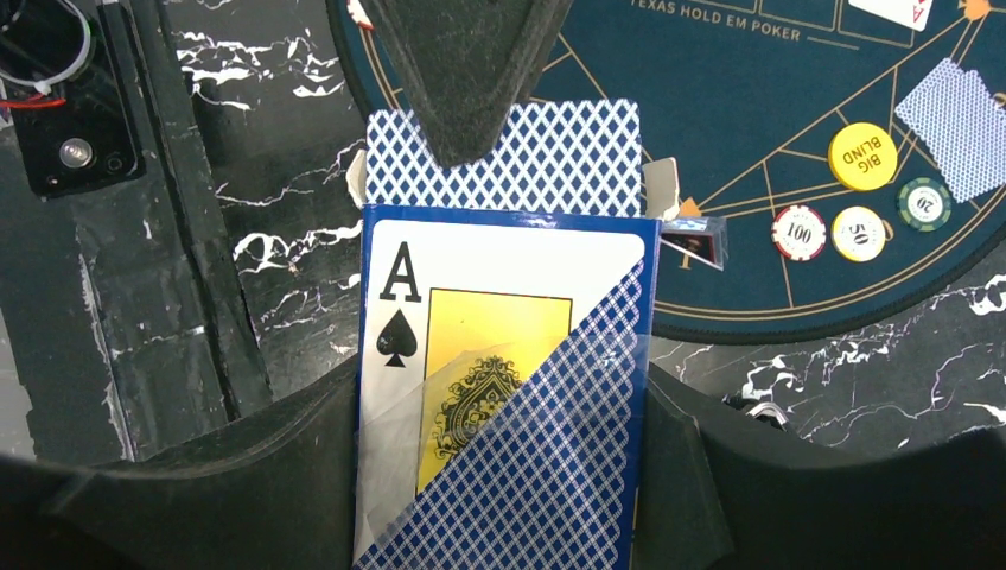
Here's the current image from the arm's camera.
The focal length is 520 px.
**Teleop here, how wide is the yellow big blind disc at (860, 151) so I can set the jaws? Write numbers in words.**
Five centimetres.

